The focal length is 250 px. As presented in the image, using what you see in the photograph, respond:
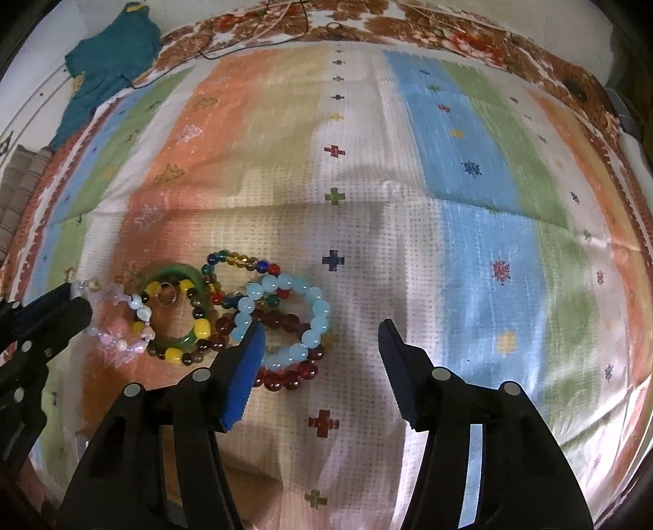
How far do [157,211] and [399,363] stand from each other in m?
0.25

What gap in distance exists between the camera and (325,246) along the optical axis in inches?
7.34

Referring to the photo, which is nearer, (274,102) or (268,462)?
(268,462)

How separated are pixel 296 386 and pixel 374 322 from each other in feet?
0.22

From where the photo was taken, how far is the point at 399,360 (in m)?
0.09

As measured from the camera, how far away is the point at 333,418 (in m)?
0.14

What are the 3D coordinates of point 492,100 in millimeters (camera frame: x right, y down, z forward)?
(276, -276, 277)

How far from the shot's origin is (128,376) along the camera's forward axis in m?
0.15

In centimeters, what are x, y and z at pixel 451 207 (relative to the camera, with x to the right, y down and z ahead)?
(10.4, -4.9, 18.6)

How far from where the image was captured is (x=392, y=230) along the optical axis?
0.19 meters

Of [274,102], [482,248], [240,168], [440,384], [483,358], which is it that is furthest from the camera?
[274,102]

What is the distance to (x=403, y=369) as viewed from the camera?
0.08m

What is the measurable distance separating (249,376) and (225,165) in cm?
21.3

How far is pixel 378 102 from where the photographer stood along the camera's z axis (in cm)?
25.6

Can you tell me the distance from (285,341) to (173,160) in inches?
9.72

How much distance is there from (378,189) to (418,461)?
0.21 metres

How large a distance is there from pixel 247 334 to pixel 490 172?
0.27 m

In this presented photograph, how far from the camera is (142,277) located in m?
0.19

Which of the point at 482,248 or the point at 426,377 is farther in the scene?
the point at 482,248

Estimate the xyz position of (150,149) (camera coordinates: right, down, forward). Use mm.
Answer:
(-240, -161, 254)

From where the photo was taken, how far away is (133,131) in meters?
0.28

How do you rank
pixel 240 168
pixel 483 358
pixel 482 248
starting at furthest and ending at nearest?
pixel 240 168, pixel 482 248, pixel 483 358
